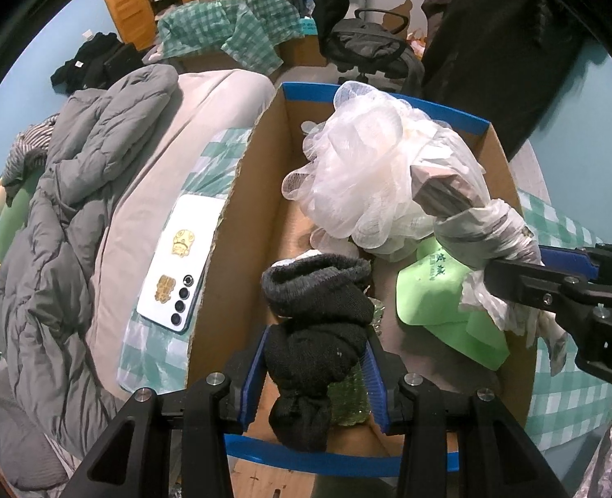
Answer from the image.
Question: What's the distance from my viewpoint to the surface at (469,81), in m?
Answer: 0.654 m.

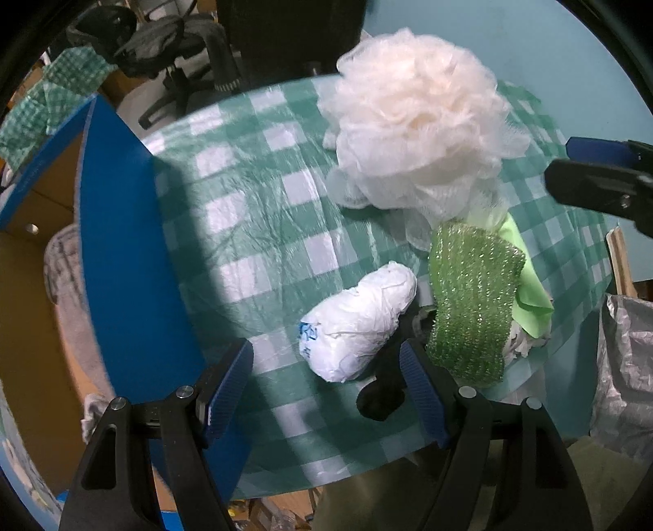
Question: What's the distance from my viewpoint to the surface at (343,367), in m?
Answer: 0.145 m.

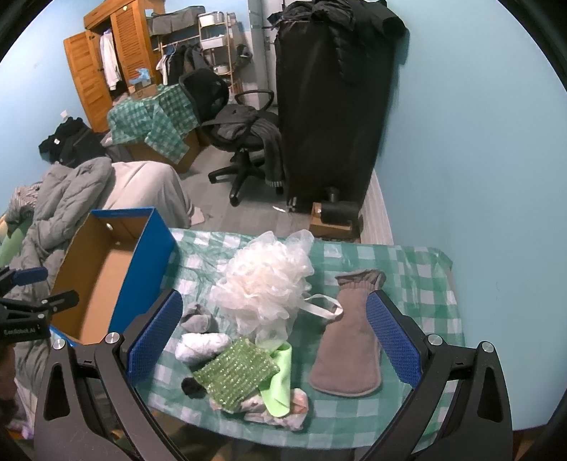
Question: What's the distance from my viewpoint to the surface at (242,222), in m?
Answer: 1.433 m.

